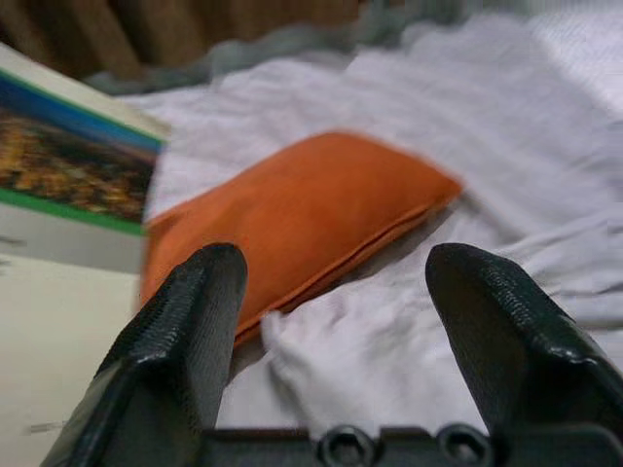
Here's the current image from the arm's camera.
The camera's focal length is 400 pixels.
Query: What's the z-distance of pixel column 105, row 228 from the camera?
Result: 294 millimeters
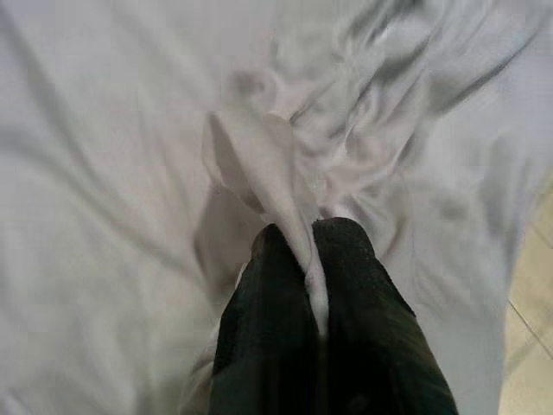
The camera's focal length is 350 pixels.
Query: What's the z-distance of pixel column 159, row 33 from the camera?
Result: 162 millimeters
